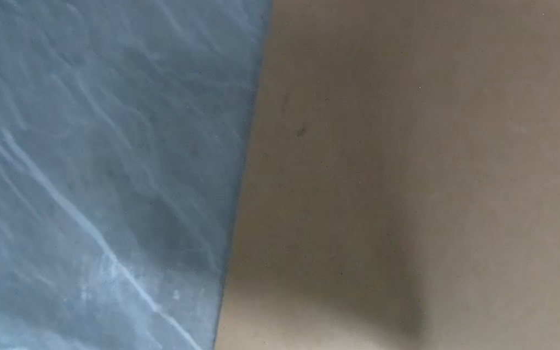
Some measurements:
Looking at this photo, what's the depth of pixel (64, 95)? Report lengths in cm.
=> It's roughly 9.6 centimetres from the lens.
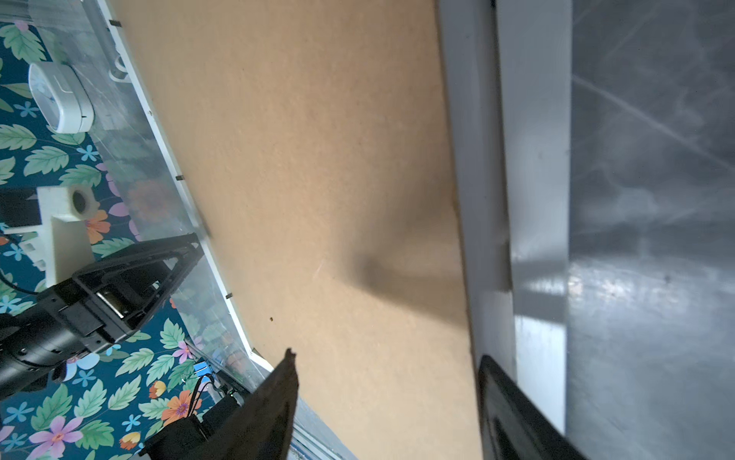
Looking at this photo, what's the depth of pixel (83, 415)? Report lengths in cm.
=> It's roughly 57.4 centimetres from the lens.
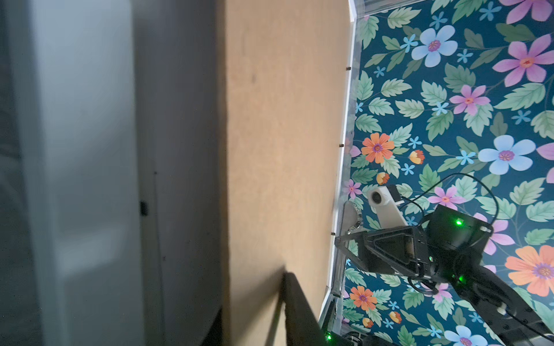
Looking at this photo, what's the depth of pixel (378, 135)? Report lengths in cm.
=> It's roughly 58.9 centimetres from the lens.
